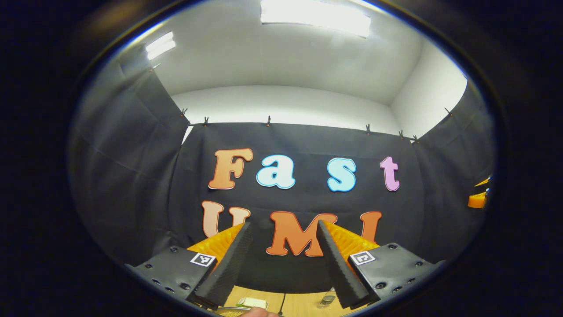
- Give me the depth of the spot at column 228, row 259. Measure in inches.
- Roughly 2.8 inches.
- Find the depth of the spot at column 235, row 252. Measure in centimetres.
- Roughly 8.6 centimetres.
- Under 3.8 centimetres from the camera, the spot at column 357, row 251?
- Nope.
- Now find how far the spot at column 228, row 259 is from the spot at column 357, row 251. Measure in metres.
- Roughly 0.092 metres.
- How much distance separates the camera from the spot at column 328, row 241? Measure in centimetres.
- Roughly 9.4 centimetres.
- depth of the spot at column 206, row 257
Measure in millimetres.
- Roughly 61 millimetres.
